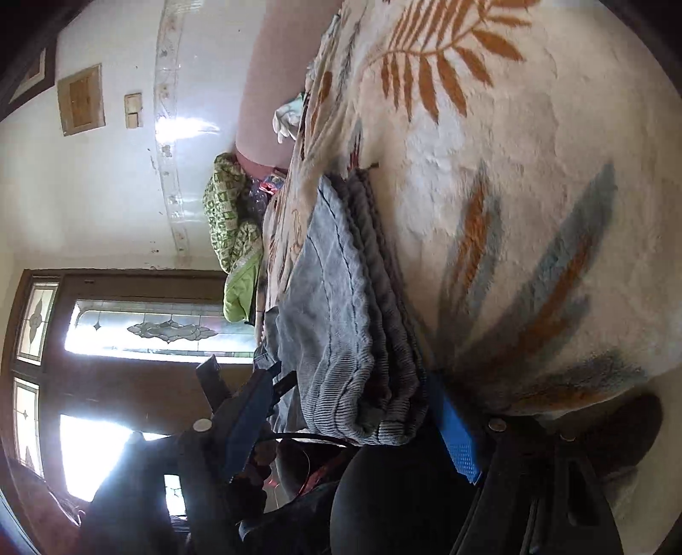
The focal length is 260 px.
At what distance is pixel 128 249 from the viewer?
1.270m

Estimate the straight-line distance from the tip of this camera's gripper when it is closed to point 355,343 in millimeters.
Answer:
16

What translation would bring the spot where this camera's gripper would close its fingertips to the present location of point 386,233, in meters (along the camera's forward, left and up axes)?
(0.014, -0.022, 0.075)

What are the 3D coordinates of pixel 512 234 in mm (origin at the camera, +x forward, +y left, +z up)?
(73, -55, 22)

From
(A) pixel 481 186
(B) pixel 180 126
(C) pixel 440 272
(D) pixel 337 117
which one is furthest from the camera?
(B) pixel 180 126

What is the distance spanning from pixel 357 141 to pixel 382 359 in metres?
0.183

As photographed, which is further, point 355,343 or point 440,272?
point 355,343

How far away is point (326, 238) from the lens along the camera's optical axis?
0.188 meters

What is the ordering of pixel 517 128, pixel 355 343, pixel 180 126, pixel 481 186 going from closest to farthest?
pixel 517 128 < pixel 481 186 < pixel 355 343 < pixel 180 126

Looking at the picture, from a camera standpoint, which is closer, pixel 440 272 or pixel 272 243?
pixel 440 272

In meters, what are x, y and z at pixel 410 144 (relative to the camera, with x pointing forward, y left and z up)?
(0.119, -0.035, 0.084)

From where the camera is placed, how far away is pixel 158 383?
109.9cm

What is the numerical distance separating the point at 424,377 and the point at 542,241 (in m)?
0.080

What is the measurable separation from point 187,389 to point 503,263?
148.6 centimetres

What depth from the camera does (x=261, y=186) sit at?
806 mm

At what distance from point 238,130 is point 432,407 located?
3.006ft

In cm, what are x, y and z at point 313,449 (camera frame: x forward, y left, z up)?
(53.7, 7.5, -34.2)

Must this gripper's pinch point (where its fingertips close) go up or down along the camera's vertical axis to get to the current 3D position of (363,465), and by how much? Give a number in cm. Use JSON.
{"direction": "down", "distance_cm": 5.0}

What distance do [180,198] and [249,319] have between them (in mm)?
756

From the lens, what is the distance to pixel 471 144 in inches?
3.22

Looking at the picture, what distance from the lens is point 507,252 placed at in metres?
0.075

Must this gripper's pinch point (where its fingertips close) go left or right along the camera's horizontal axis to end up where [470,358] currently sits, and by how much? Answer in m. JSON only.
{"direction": "right", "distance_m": 0.050}

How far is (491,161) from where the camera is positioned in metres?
0.075

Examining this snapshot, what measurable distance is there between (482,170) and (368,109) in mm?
142

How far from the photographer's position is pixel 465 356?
0.099m

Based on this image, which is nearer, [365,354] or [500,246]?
[500,246]

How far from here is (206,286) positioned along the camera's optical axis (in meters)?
1.478
